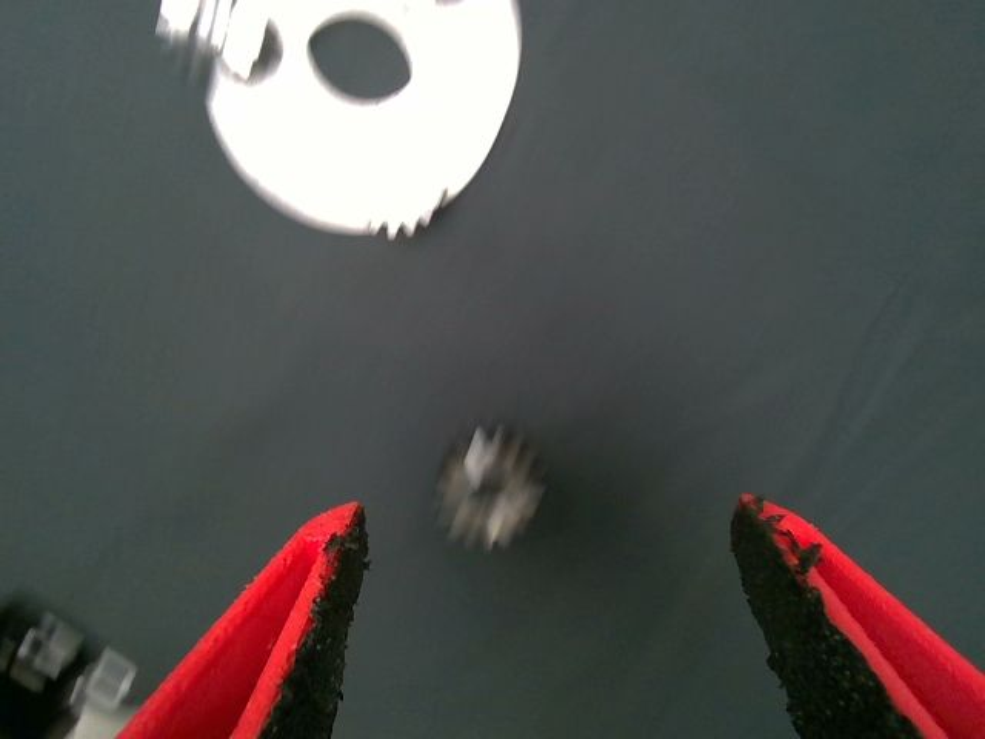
[request] Measure the width of the larger gear from the image.
A. 5.1 cm
B. 11.2 cm
[reply] A
[request] What's the z-distance of the plate from the camera?
A. 7.3 cm
B. 14.0 cm
C. 26.9 cm
[reply] C
